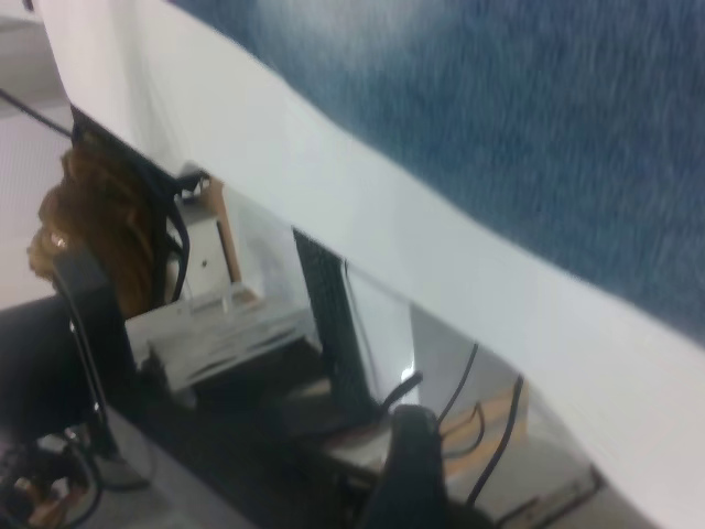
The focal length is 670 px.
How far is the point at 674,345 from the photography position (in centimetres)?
16.5

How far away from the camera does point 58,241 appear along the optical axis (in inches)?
72.74

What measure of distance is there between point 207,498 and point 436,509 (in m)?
0.329

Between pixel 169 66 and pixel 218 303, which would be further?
pixel 218 303

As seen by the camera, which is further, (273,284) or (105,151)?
(105,151)

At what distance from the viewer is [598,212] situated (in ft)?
0.551

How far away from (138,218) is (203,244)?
1.219 m

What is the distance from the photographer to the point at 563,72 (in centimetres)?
16.2

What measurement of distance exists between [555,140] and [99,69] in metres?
0.528

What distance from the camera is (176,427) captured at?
435 millimetres

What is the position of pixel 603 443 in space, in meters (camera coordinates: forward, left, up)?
(0.199, -0.075, -0.051)

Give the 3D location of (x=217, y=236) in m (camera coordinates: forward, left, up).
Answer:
(3.142, 0.608, 0.161)

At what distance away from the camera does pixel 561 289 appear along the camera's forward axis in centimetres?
19.3

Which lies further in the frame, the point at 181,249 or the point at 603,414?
the point at 181,249

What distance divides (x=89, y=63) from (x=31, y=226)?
1951mm

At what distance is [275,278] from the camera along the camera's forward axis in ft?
4.496

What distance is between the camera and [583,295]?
0.186 meters
